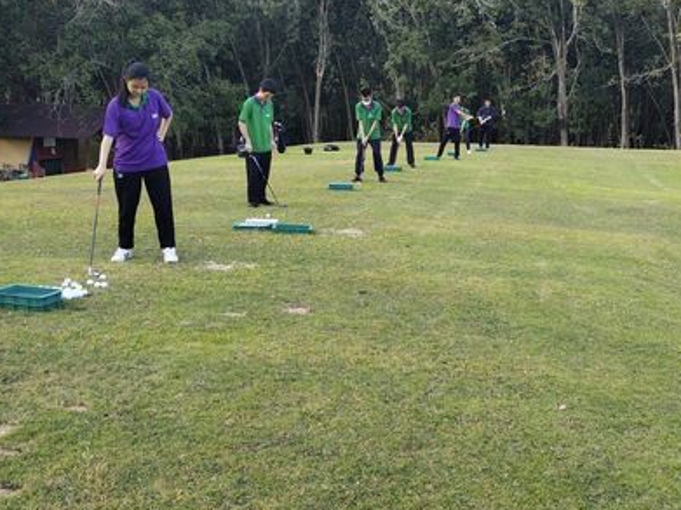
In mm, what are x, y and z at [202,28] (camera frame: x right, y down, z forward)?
(-7060, -11668, 44877)

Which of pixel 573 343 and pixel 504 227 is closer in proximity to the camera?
pixel 573 343

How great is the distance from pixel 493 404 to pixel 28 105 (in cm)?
4281

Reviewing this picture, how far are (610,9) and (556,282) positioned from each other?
3854 cm

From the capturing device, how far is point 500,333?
22.1 ft

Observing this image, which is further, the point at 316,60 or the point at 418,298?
the point at 316,60

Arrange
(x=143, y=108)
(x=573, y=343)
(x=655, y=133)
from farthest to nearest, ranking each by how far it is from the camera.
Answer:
(x=655, y=133), (x=143, y=108), (x=573, y=343)

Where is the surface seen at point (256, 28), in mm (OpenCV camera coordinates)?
(-4822, -13141, 50354)

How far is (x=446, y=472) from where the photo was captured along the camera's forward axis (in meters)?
4.29

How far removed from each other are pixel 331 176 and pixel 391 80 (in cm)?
3178

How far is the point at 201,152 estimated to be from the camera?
53643 mm

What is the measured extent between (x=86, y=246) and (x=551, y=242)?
5.73m

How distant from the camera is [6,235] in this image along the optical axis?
33.8ft

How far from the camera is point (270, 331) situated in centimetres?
632

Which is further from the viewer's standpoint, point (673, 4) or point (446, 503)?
point (673, 4)

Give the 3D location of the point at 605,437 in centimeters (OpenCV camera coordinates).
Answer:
(151, 105, 483)

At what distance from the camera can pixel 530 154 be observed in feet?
93.5

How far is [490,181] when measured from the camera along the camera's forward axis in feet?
61.3

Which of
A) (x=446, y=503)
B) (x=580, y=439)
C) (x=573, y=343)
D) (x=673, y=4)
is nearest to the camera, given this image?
(x=446, y=503)

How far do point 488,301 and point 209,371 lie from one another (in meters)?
3.13

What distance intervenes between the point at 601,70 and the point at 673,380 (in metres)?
43.3

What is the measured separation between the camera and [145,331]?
20.3 ft

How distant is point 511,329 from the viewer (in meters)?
6.85
